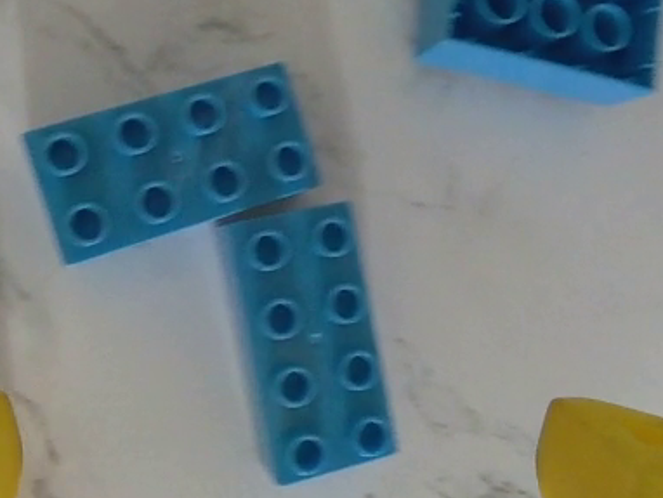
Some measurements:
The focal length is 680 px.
Query: If the arms must not cross, with one working from the image's left and the other from its right, which object goes to the right arm, the crosswise brick at (x=176, y=160) or the lengthwise brick at (x=309, y=335)?
Result: The lengthwise brick
Query: Which side of the crosswise brick at (x=176, y=160) do I nudge, right or left, so it ends up farther from the middle of the image?
Result: Right
